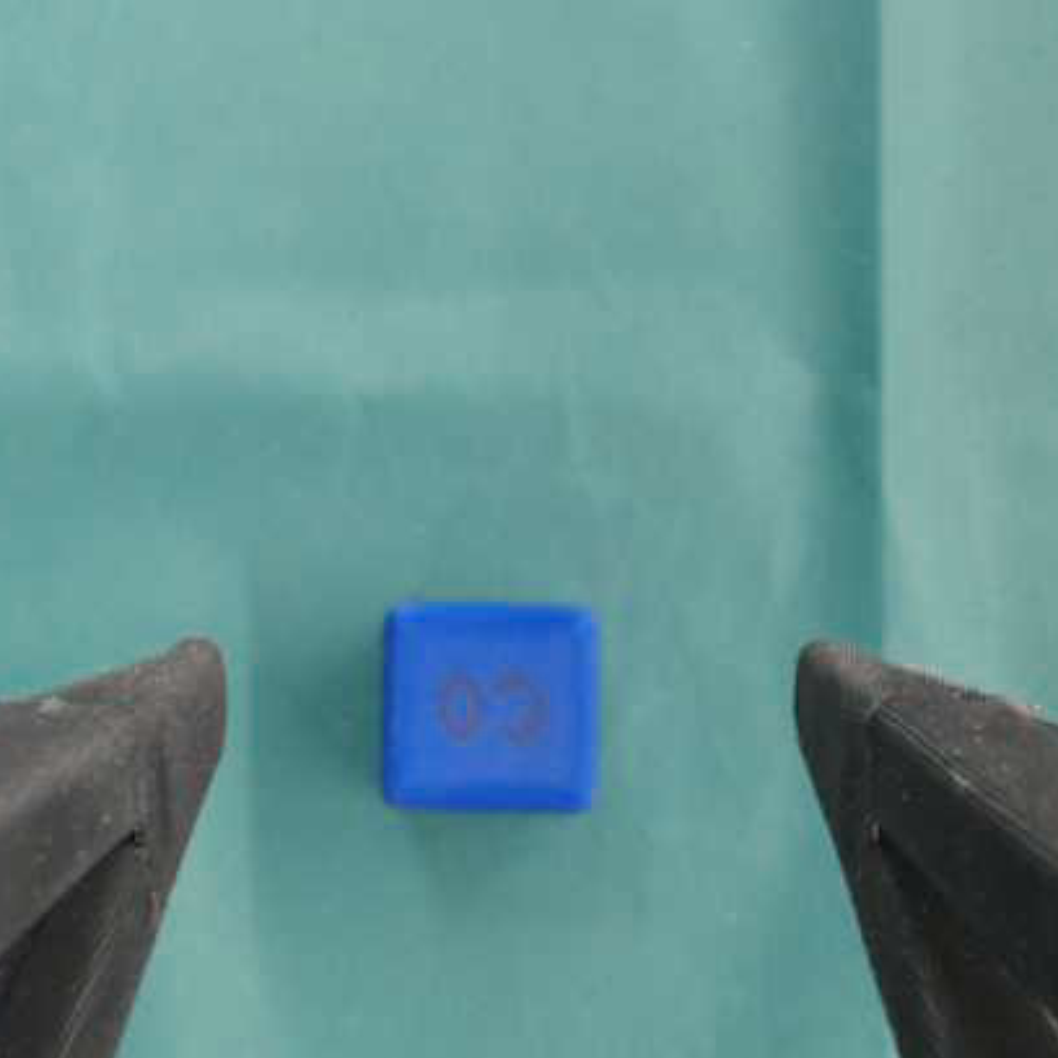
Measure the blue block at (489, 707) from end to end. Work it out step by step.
Physical size ~ 3.9 cm
Edges: (382, 707), (597, 707)
Size in the image = 597 - 382 = 215 px
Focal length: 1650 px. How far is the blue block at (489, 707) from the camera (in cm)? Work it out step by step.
Distance = focal length * physical size / size in the image = 1650 * 3.9 / 215 = 29.9 cm
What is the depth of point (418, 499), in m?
0.346
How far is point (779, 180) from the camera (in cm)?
35.0
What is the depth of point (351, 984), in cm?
34.1
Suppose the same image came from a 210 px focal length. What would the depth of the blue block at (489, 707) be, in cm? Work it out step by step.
Distance = focal length * physical size / size in the image = 210 * 3.9 / 215 = 3.8 cm
